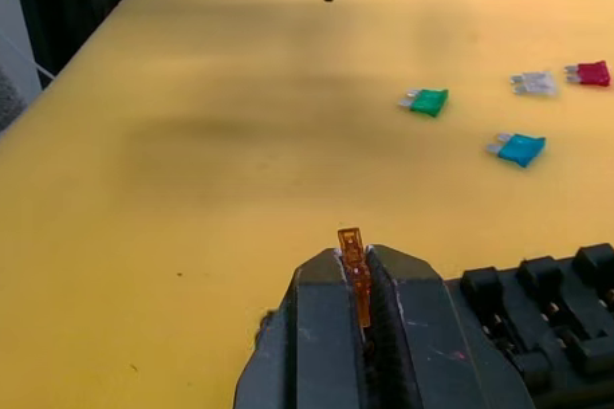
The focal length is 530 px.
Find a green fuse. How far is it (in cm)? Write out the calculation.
Position in the image: (426, 101)
Edges: (400, 103), (444, 103)
Size in pixels = 444 - 400 = 44 px
Physical size: about 2.1 cm
Distance from the camera = focal length * physical size / size in pixels = 530 * 2.1 / 44 = 25.3 cm
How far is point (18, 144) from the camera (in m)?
0.231
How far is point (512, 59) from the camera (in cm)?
27.5
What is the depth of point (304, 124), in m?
0.238
